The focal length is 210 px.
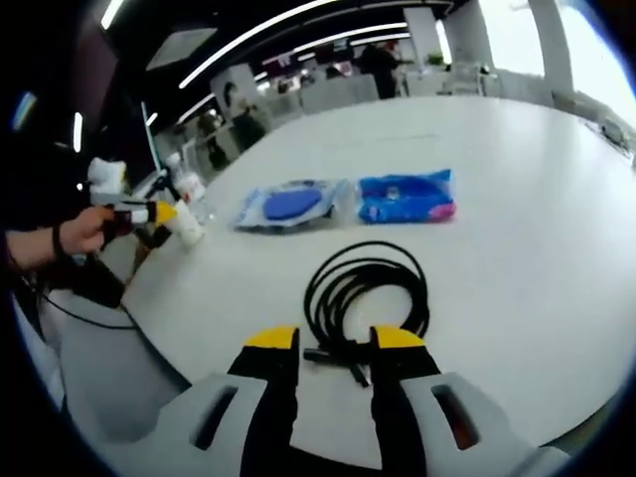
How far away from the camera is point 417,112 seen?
569 millimetres

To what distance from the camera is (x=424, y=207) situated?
241 mm

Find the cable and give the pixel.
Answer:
(363,288)

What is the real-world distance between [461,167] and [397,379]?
13.85 inches

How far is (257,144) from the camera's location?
85.0cm

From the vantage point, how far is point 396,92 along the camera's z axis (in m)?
2.116

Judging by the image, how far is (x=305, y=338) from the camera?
17.9 cm

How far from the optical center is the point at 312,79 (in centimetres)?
283.3

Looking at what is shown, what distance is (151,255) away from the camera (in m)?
0.430

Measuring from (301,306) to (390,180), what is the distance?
0.196m

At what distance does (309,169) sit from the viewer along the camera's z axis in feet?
1.472

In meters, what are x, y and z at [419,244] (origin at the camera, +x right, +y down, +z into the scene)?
(0.103, 0.012, 0.217)

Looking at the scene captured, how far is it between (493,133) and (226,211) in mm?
675

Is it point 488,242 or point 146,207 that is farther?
point 146,207

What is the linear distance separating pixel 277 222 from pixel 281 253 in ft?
0.210

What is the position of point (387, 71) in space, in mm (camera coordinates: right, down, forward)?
(726, -1954, 1896)

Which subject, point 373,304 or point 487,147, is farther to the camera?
point 487,147

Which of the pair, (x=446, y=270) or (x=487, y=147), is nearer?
(x=446, y=270)
